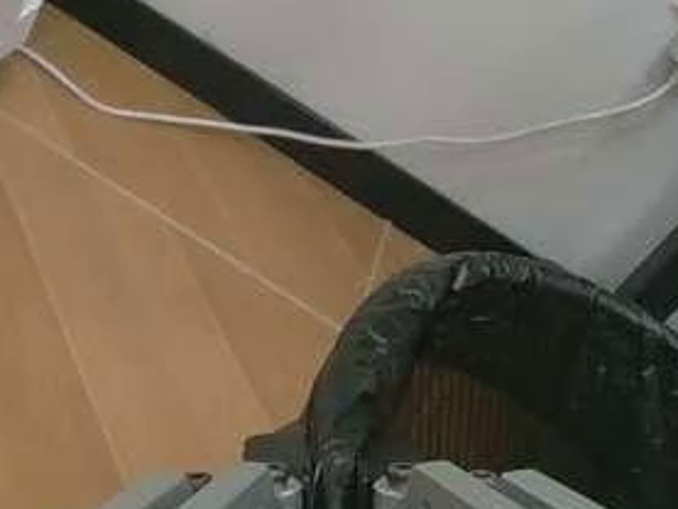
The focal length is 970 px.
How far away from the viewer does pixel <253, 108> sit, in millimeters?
1041 mm

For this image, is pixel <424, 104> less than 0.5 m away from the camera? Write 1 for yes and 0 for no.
0

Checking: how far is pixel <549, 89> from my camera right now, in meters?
0.986 m

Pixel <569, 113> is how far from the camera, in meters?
0.994 m

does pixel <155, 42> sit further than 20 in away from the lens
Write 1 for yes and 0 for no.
1

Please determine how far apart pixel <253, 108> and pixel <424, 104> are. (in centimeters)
18.4 cm

